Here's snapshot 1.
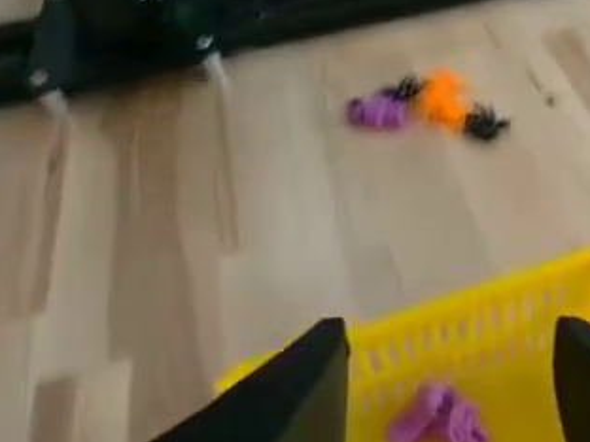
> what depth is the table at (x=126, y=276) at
About 13.2 inches from the camera.
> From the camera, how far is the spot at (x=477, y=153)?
I'd say 13.2 inches.
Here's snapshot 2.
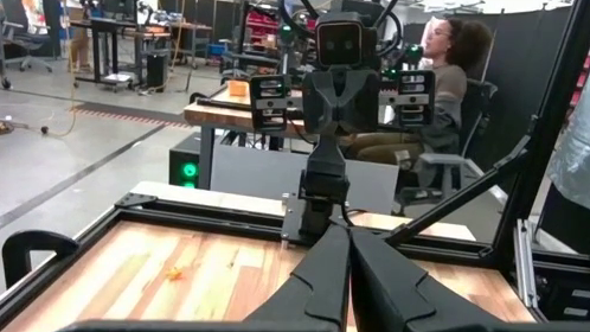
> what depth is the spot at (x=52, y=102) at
Around 191.3 inches.
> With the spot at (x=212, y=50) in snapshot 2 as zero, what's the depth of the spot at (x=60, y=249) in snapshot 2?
-193.5 inches.
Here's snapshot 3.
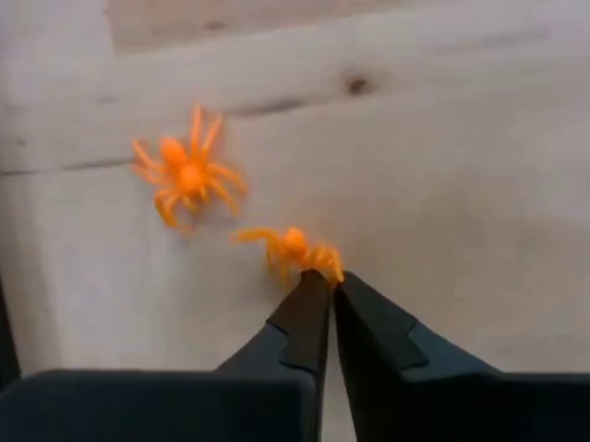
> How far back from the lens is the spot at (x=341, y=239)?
Maybe 3.9 inches.
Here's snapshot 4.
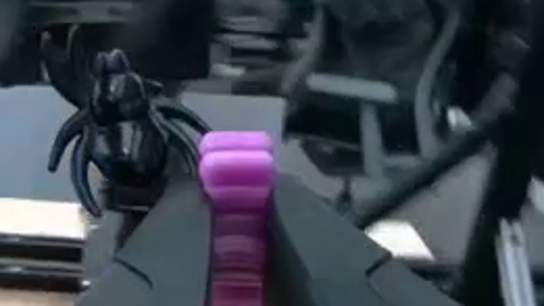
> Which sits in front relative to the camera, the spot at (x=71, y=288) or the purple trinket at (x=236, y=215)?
The purple trinket at (x=236, y=215).
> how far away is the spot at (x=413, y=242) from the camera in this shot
34.6 inches from the camera.
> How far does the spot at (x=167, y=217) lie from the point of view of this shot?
Around 3.4 inches.
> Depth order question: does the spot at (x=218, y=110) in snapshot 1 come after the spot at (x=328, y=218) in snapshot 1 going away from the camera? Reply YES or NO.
YES
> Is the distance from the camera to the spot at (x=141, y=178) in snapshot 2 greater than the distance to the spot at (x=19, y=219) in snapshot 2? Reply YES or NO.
YES
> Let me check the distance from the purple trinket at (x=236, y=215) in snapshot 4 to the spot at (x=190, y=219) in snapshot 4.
My estimate is 0.6 inches.
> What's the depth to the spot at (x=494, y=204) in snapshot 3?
3.7 inches.
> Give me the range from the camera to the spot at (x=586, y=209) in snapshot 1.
The depth is 11.6 inches.
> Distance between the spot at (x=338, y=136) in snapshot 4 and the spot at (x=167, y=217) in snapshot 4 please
I'd say 71.6 inches.
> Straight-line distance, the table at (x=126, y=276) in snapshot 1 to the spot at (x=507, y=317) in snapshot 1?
7.8 inches
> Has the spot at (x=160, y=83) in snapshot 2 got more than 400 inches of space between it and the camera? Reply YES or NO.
NO
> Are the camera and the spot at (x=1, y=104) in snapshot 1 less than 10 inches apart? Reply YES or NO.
NO
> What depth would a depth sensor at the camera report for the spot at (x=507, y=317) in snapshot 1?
The camera is 9.0 inches from the spot at (x=507, y=317) in snapshot 1.
